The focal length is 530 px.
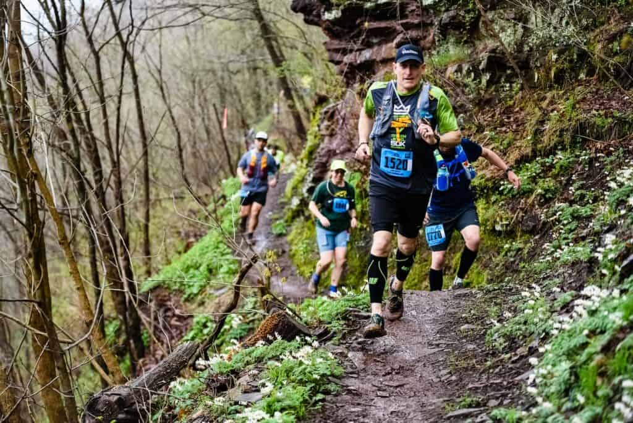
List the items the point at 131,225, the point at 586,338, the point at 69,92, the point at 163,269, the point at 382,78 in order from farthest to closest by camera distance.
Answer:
1. the point at 131,225
2. the point at 163,269
3. the point at 382,78
4. the point at 69,92
5. the point at 586,338

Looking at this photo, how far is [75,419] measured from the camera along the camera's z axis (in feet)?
19.6

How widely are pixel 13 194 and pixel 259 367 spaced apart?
3014 mm

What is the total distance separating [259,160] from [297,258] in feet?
9.27

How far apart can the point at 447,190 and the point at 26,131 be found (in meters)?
4.79

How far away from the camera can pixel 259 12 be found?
16.4 metres

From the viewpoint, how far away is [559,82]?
9078mm

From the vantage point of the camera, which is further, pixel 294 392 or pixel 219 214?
pixel 219 214

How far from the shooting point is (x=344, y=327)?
232 inches

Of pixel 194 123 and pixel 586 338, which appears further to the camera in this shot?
pixel 194 123

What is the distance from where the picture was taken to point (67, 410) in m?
5.99

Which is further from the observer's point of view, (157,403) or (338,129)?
(338,129)

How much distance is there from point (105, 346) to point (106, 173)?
17.0 m

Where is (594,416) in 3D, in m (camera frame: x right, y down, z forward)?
(1.37, 1.01, 2.63)

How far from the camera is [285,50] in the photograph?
2200 cm

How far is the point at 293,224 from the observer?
14.7 metres

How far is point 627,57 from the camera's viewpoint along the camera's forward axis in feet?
25.8

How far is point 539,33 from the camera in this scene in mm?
9219

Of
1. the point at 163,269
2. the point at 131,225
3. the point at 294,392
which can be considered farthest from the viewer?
the point at 131,225

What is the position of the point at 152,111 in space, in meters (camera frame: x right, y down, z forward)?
(-7.96, -4.86, 26.02)

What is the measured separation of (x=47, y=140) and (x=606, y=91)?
815cm

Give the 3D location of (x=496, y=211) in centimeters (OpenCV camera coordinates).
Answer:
(280, 0, 830)

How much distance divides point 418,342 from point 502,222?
3.30 metres
